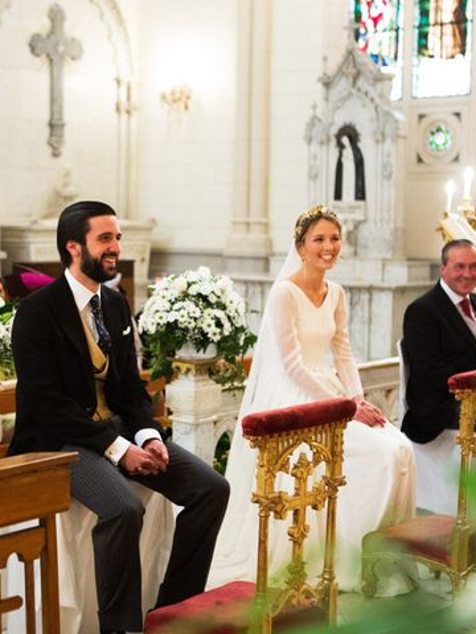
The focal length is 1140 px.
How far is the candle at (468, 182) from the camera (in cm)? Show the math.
Endpoints: (468, 166), (468, 201)
Physical size: about 27.3 cm
Size in pixels = 201 - 166 = 35 px
Depth = focal length * physical size / size in pixels = 1140 * 27.3 / 35 = 889.2 cm
